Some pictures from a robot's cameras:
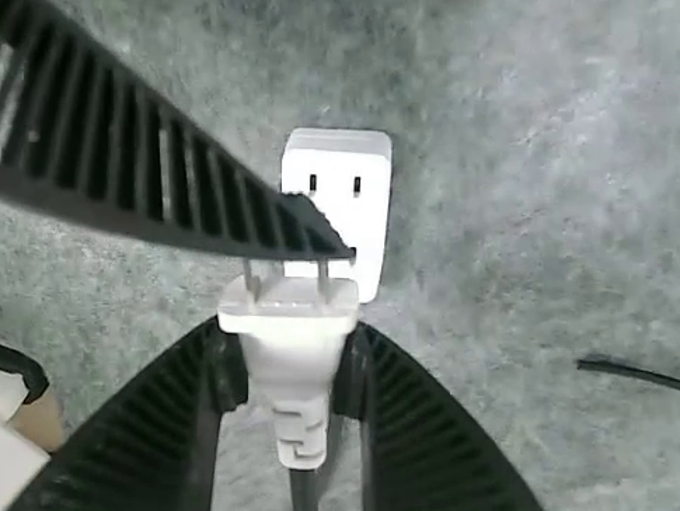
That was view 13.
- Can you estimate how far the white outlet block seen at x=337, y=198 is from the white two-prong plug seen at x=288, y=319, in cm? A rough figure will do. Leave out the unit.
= 6
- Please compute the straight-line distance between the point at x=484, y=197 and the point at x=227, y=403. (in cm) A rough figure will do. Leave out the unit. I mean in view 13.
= 11
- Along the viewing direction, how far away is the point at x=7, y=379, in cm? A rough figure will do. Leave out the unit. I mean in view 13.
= 24
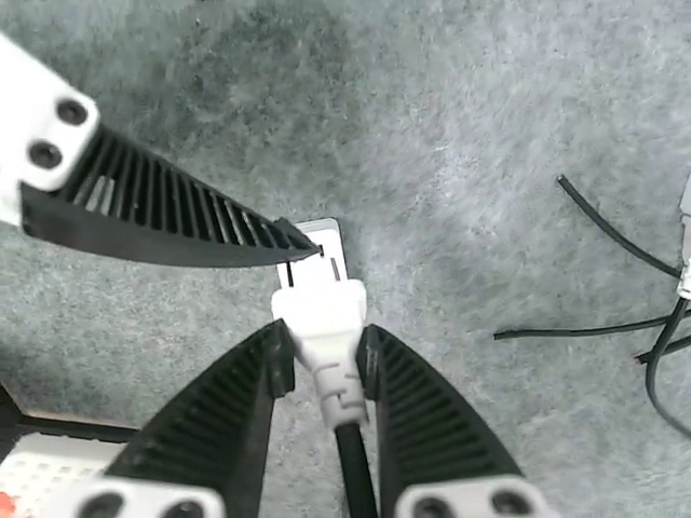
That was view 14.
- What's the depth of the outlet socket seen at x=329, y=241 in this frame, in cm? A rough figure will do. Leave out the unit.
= 21
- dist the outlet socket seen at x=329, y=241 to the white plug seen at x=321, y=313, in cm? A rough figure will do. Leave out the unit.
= 8
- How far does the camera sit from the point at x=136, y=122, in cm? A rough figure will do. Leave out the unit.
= 21
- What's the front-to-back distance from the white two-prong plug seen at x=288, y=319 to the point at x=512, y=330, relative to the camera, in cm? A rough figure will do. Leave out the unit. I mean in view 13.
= 9
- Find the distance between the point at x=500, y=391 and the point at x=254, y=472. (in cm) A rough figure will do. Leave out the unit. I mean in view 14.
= 20
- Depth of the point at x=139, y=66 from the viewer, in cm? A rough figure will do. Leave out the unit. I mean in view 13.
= 17
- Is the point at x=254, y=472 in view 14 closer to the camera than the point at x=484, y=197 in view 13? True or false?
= true
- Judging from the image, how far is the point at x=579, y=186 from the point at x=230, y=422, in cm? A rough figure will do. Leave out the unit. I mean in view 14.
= 20
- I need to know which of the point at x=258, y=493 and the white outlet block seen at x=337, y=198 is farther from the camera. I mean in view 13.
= point at x=258, y=493
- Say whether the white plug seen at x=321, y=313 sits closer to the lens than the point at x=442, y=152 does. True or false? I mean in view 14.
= true
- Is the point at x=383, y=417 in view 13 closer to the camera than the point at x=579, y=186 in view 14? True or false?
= true
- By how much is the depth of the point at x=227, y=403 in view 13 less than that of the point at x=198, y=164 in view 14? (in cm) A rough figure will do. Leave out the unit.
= 10
